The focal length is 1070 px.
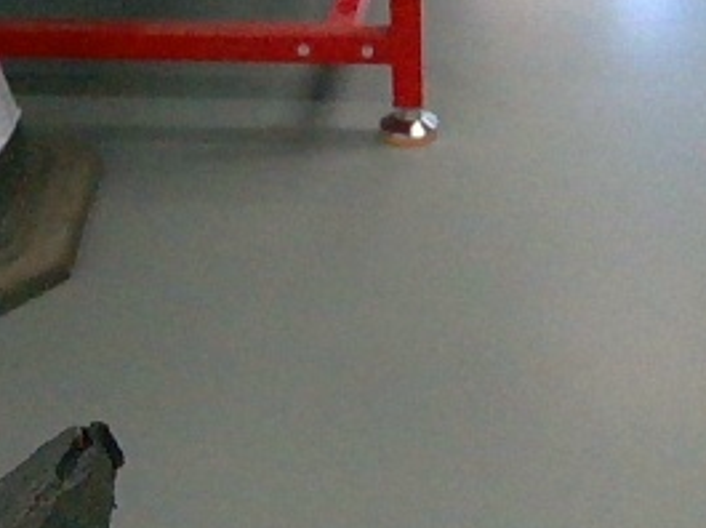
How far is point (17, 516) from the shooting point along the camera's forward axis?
0.089m

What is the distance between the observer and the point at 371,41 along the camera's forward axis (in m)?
1.336

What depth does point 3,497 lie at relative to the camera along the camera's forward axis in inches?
3.65

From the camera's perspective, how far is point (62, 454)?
97 mm

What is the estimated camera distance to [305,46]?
4.413ft

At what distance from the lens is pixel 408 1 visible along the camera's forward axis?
4.237 ft
